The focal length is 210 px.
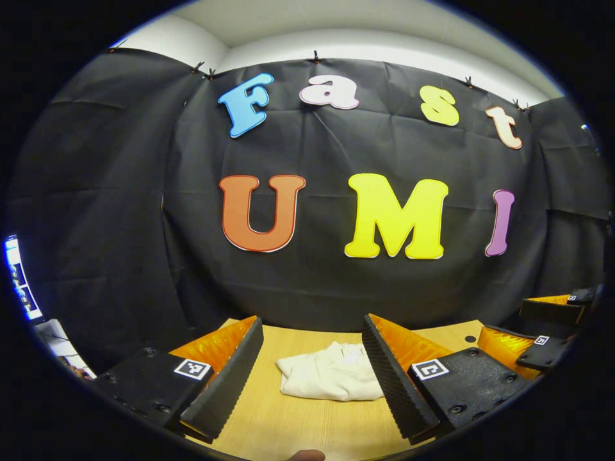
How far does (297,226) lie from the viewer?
0.664 metres

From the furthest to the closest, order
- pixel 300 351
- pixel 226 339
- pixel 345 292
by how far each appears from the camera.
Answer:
pixel 345 292 → pixel 300 351 → pixel 226 339

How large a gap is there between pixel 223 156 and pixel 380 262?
27.95 inches

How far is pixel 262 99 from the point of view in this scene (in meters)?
0.682

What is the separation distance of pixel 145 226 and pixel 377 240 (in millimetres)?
815

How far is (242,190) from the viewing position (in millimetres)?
685

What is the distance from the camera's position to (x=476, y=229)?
554mm

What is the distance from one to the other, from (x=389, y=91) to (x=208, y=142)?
77.1 cm

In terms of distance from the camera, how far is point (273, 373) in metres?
0.400

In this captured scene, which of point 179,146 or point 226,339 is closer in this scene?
point 226,339

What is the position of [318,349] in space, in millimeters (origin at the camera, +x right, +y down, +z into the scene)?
(29, 408, 524)

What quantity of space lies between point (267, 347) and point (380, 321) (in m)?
0.550

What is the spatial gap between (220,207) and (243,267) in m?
0.260

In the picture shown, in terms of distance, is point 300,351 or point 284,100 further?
point 284,100

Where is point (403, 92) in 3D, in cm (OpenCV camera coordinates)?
(38.8, -66.2, 60.1)

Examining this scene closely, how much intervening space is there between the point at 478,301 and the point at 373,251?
54.4 cm

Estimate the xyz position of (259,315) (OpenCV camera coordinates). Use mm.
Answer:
(-180, 353, 676)

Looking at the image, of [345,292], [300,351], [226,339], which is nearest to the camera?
[226,339]

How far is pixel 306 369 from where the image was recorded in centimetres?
37.5

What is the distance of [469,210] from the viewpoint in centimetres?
55.8

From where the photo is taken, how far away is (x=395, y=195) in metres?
0.602

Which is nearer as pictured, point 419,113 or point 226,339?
point 226,339

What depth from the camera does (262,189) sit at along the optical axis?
680 millimetres
